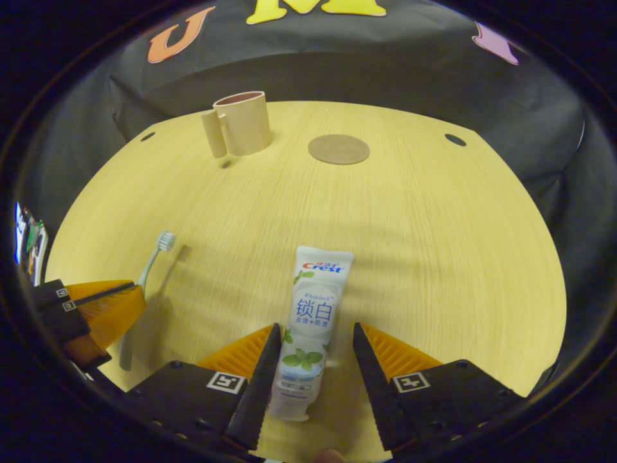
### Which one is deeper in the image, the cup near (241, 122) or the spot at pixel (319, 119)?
The spot at pixel (319, 119)

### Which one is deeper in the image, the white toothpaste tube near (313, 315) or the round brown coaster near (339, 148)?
The round brown coaster

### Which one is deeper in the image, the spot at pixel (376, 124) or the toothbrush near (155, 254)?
The spot at pixel (376, 124)

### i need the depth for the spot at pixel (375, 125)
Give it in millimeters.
346 millimeters

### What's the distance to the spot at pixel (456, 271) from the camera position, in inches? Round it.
6 inches

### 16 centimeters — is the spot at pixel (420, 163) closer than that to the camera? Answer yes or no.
No

